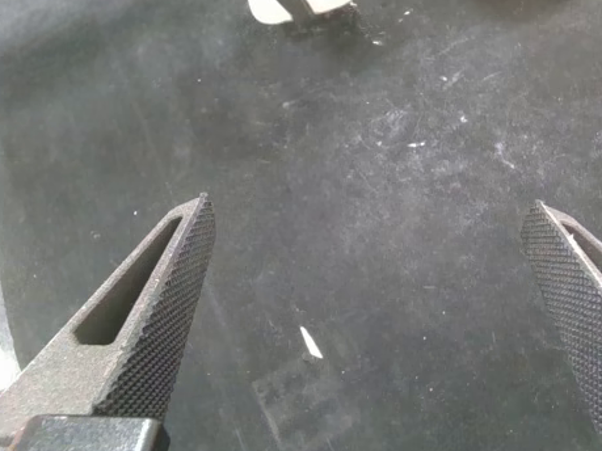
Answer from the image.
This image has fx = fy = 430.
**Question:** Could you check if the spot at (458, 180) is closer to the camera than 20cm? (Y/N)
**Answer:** N

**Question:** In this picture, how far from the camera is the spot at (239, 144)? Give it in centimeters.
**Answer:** 33.1

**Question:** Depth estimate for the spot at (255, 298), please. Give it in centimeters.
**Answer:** 27.8

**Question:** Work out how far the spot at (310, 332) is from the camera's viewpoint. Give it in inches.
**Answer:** 10.2

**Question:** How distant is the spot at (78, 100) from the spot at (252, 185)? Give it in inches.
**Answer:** 8.0

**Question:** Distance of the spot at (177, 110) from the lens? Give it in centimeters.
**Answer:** 36.2

